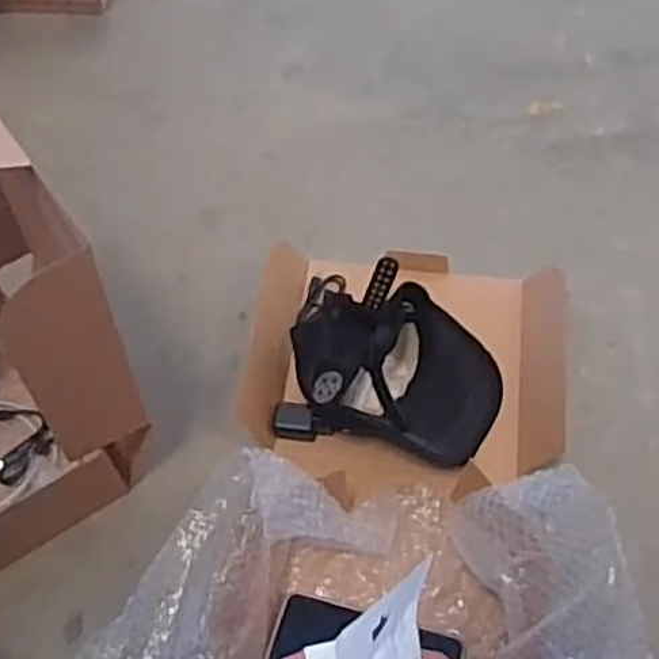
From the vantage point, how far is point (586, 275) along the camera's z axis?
37.18 inches

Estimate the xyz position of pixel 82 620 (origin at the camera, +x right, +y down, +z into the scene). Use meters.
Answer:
(-0.233, 0.275, 0.742)

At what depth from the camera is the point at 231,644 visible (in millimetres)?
638

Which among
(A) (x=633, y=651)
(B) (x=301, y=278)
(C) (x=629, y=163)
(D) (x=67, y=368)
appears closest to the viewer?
(A) (x=633, y=651)

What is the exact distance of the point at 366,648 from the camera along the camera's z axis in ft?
1.25

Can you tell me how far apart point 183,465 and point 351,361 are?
0.659ft

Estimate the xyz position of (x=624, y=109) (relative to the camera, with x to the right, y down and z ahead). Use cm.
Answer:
(38.0, -27.9, 108.1)

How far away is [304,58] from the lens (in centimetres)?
115.4

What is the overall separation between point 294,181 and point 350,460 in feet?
1.27

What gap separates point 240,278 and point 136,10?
48.9 cm

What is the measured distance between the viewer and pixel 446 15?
1200mm

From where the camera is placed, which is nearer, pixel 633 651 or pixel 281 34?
pixel 633 651

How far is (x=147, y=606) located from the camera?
0.65 meters

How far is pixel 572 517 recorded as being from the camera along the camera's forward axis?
0.61 meters

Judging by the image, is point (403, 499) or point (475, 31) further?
point (475, 31)

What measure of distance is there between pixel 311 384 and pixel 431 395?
13.0cm

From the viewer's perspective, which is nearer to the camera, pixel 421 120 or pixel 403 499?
pixel 403 499

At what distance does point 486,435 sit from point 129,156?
1.890ft

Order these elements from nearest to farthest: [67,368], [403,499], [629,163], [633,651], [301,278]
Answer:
[633,651] < [67,368] < [403,499] < [301,278] < [629,163]

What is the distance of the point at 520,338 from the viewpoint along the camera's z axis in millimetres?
893

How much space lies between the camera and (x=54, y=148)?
1043mm

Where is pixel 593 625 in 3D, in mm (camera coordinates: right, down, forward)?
(199, 223, 590)

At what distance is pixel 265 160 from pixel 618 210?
44.0 cm
